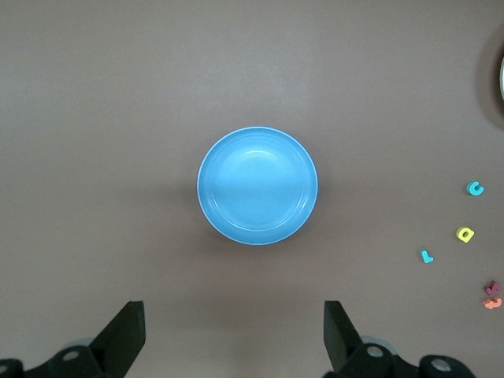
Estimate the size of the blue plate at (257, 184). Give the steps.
Physical size ≈ 19.7 cm
Opposite edges: (215, 228), (299, 144)
Apparent size = sqrt((299 - 215)^2 + (228 - 144)^2) = 119 px
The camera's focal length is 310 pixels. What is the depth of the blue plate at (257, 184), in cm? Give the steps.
Depth = focal length * physical size / apparent size = 310 * 19.7 / 119 = 51.3 cm
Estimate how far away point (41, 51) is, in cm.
47.5
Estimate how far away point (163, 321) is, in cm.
57.4
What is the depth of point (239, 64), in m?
0.485
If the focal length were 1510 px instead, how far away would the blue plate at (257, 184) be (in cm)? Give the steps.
Depth = focal length * physical size / apparent size = 1510 * 19.7 / 119 = 250.0 cm
